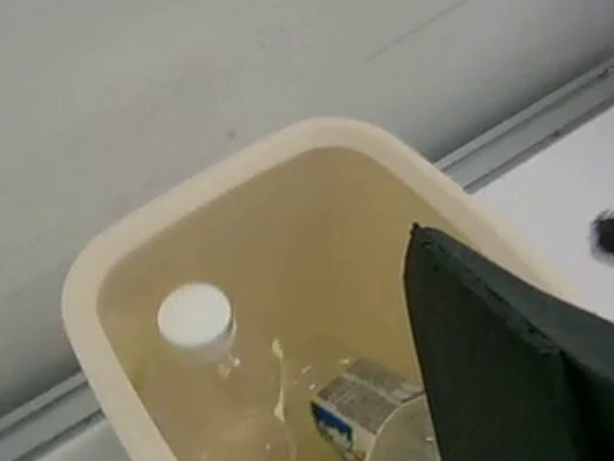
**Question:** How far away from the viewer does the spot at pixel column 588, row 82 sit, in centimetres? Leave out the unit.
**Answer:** 86.5

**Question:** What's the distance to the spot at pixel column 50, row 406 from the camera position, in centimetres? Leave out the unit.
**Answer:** 64.9

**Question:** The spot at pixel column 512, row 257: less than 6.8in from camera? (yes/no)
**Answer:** No

